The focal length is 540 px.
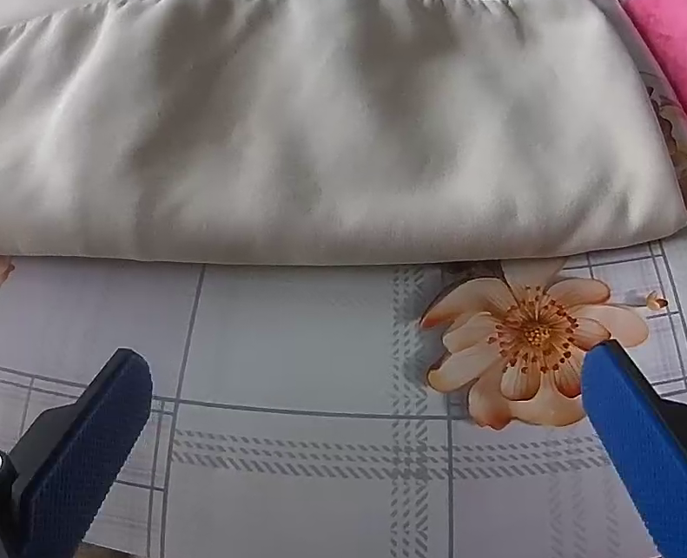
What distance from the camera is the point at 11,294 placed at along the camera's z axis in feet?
0.69

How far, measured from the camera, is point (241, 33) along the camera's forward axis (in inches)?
9.60

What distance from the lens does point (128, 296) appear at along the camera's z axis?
0.21 metres

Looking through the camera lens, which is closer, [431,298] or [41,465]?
[41,465]

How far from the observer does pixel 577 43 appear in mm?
251

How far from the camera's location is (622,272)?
0.677ft

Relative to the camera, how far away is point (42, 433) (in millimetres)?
81

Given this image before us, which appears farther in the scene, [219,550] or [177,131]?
[177,131]

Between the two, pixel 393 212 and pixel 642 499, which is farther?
pixel 393 212

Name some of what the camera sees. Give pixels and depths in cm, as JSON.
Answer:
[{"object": "large beige garment", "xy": [247, 134], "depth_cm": 22.6}]

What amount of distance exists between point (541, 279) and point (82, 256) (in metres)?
0.20

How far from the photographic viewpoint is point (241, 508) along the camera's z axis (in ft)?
0.56

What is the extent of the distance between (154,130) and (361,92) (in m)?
0.10

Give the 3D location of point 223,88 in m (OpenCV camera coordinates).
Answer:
(-0.057, -0.088, 0.234)

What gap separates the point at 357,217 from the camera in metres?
0.21

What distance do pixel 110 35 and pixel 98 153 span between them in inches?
3.00

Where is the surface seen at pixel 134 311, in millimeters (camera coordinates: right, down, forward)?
(-86, 15, 209)

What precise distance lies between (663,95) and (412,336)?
209mm
